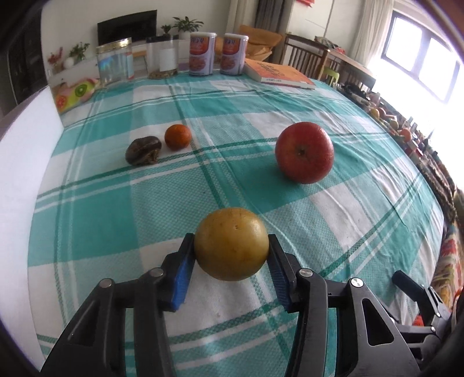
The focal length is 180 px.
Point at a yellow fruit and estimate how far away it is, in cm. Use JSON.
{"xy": [231, 244], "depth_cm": 8.8}
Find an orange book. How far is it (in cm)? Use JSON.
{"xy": [263, 72], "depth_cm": 38.9}
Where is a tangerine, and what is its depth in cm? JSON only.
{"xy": [177, 136], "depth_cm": 18.8}
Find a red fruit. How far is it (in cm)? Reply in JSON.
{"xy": [303, 146], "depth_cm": 16.0}
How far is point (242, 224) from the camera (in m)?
0.093
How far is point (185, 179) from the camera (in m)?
0.175
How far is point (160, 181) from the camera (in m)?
0.170
